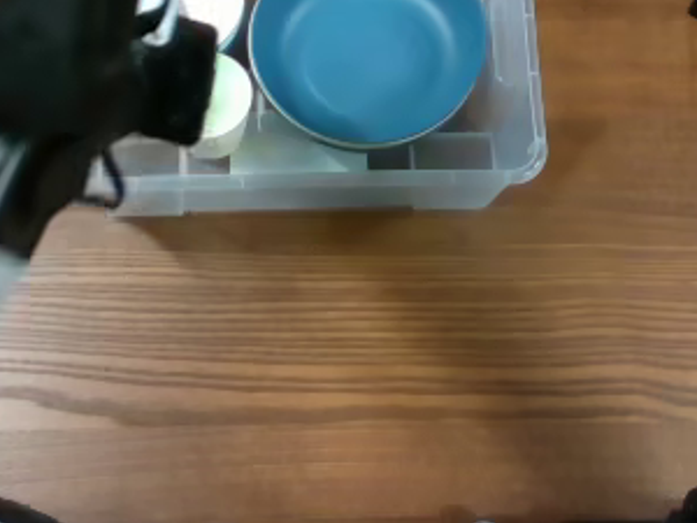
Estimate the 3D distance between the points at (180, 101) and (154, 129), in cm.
2.3
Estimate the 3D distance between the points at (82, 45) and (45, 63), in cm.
2.2
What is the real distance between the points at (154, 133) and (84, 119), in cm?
11.1
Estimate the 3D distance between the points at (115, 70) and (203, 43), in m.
0.062
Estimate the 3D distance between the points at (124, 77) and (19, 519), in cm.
34.2
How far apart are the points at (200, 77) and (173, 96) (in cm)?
2.0
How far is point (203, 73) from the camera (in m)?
0.564
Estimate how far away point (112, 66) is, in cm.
51.4
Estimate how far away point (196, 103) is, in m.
0.570
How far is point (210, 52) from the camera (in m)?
0.559
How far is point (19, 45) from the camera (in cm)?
44.3
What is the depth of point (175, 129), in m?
0.578
